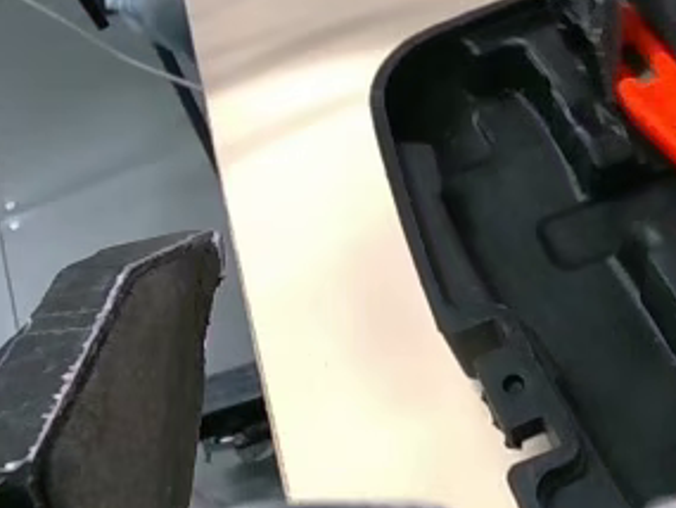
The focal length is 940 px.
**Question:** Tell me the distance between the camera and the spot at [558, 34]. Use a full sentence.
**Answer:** From the lens, the spot at [558, 34] is about 26.5 cm away.

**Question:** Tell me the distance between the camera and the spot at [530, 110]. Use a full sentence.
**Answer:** From the lens, the spot at [530, 110] is about 27.4 cm away.

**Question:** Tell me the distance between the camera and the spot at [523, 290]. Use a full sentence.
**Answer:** From the lens, the spot at [523, 290] is about 23.4 cm away.

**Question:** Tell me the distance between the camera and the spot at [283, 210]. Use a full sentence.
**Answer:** From the lens, the spot at [283, 210] is about 28.1 cm away.

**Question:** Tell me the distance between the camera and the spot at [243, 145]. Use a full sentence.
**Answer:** From the lens, the spot at [243, 145] is about 30.1 cm away.

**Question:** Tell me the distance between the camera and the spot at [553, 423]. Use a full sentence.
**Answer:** From the lens, the spot at [553, 423] is about 19.9 cm away.

